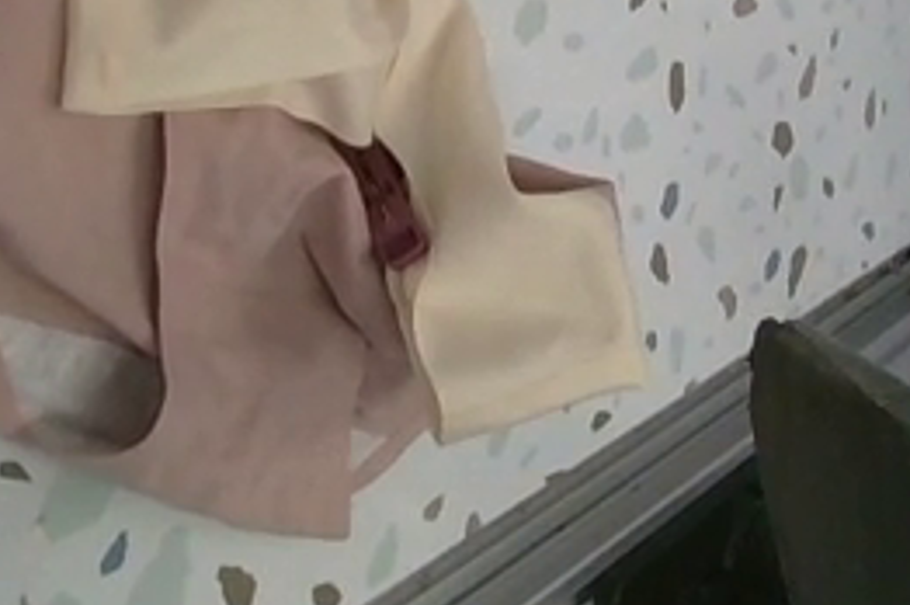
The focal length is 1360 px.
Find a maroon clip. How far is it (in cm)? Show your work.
Pixel: (394, 227)
Edge pixels: (368, 148), (408, 263)
Span in the image = sqrt((408 - 368)^2 + (263 - 148)^2) = 122 px
True span ≈ 3.5 cm
Depth = focal length * true span / span in the image = 1360 * 3.5 / 122 = 39.0 cm
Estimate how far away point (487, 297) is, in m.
0.35
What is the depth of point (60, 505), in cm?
33.8
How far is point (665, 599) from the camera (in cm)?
55.0
